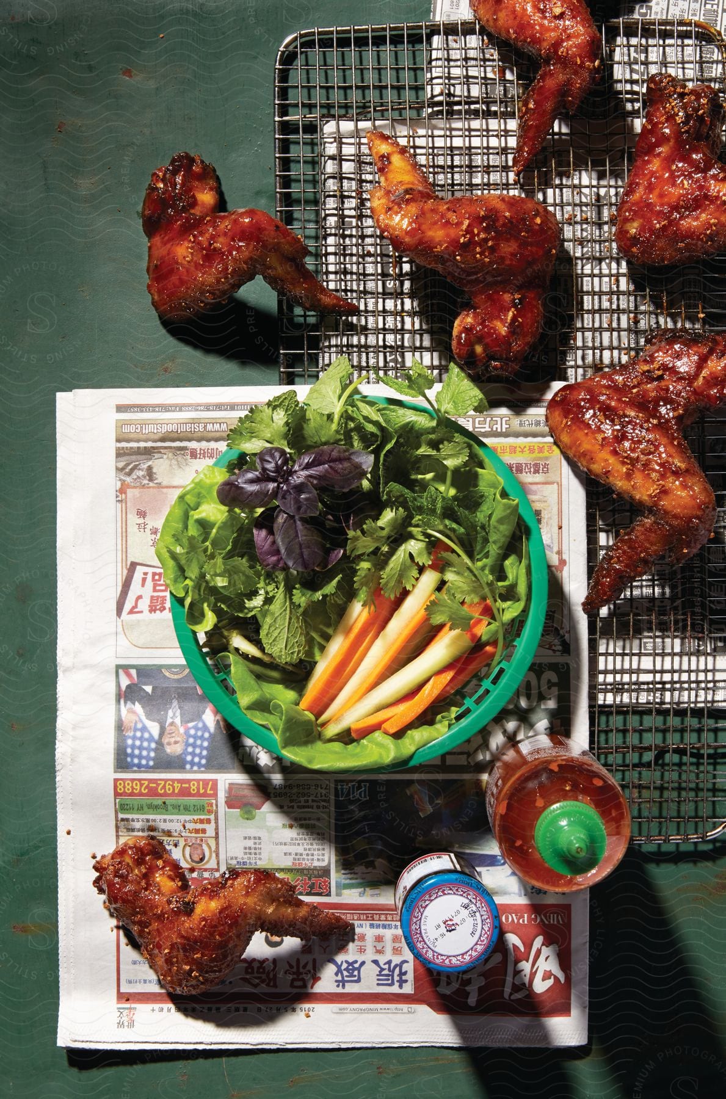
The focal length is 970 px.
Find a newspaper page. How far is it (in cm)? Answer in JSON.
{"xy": [277, 795], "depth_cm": 55.7}
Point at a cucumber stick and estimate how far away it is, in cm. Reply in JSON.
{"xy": [388, 637], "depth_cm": 47.0}
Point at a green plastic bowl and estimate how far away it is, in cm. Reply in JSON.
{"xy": [485, 690], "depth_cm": 48.9}
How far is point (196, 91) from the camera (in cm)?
57.4
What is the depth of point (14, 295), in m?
0.58
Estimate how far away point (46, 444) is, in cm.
58.2
